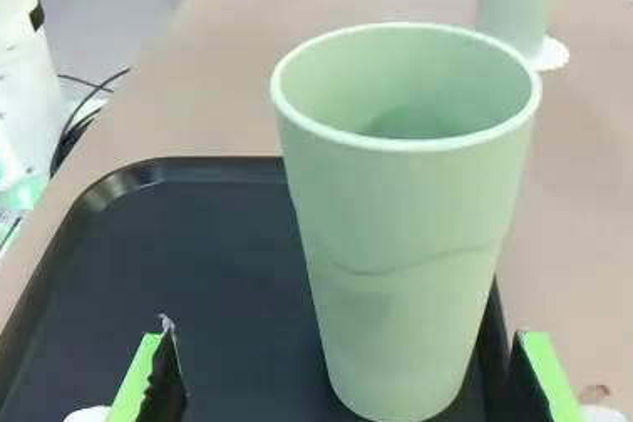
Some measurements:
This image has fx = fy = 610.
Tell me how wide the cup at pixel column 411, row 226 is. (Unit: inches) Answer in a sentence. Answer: The estimated width of the cup at pixel column 411, row 226 is 2.8 inches.
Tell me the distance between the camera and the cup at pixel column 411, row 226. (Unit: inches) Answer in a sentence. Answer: The range from the camera to the cup at pixel column 411, row 226 is 6.9 inches.
